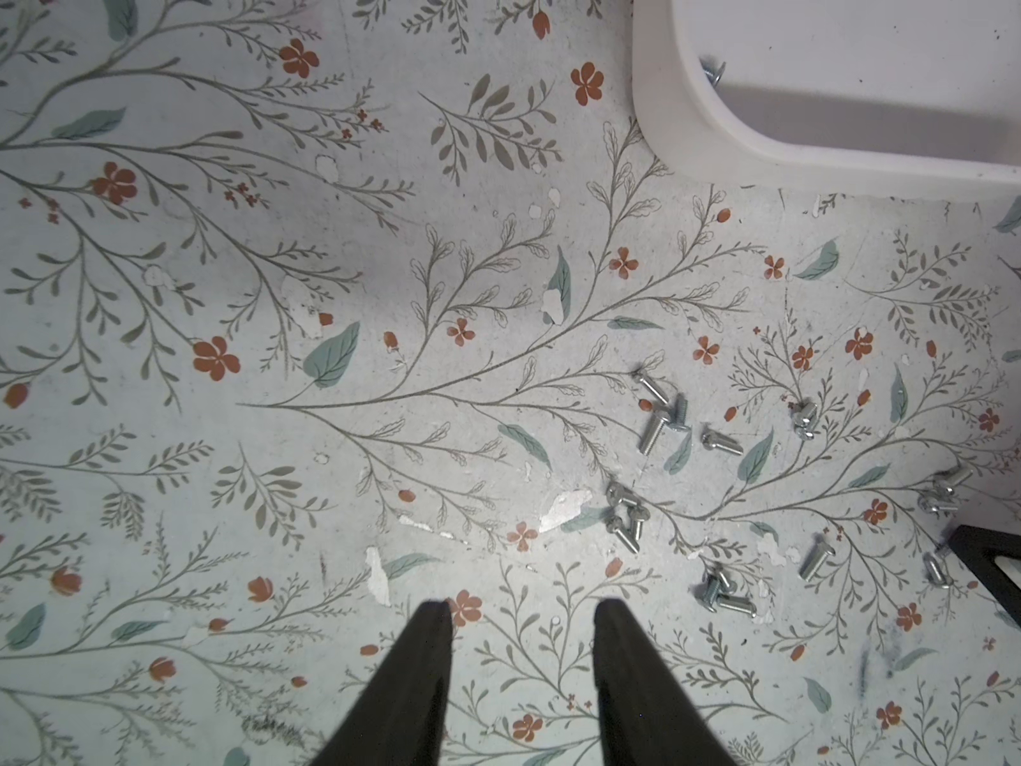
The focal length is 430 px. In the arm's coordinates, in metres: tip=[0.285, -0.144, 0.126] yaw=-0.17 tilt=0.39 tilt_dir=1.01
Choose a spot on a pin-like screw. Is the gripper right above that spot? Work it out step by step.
Pin-like screw: pixel (659, 419)
Where the gripper would land: (496, 460)
Offset right in the picture: about 0.085 m
Offset up in the picture: about 0.018 m
Picture right, in the arm's axes = (cos(yaw), sin(yaw)) = (cos(-0.17), sin(-0.17)) = (0.986, -0.169)
Picture up, in the arm's axes = (-sin(yaw), cos(yaw)) = (0.169, 0.986)
Move = offset right * picture right + offset up * picture up = 0.085 * (0.986, -0.169) + 0.018 * (0.169, 0.986) = (0.087, 0.003) m
Target = tip + move = (0.285, -0.144) + (0.087, 0.003) = (0.372, -0.141) m
Length of the move = sqrt(0.087^2 + 0.003^2) = 0.087 m
Lined up (within 0.02 m)? 0.087 >= 0.02, so no
